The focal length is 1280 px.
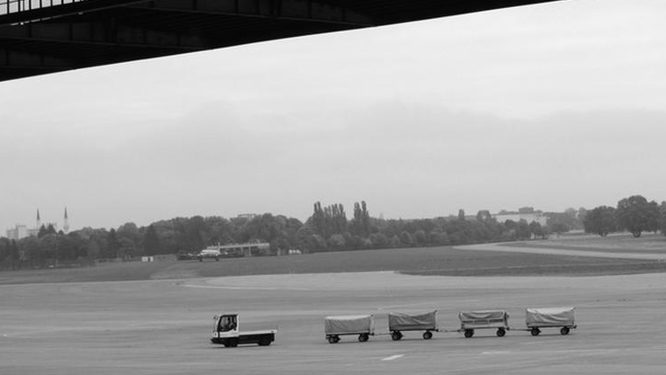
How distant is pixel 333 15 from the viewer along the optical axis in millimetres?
42133

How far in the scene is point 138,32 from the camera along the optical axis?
1828 inches

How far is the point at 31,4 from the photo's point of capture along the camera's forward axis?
142 ft

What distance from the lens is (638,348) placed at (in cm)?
4510

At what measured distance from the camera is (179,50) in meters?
47.9

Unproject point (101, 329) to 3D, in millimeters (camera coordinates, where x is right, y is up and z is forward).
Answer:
(-13708, -8420, 76721)

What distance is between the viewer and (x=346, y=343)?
56.5 m

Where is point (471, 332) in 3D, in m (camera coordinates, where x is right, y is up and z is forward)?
(6.16, -6.44, 56.61)

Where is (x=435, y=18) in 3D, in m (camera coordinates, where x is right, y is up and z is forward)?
(3.46, 5.71, 43.05)

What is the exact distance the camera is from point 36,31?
4528cm

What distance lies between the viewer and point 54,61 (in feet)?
168

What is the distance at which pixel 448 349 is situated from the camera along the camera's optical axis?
50197 mm
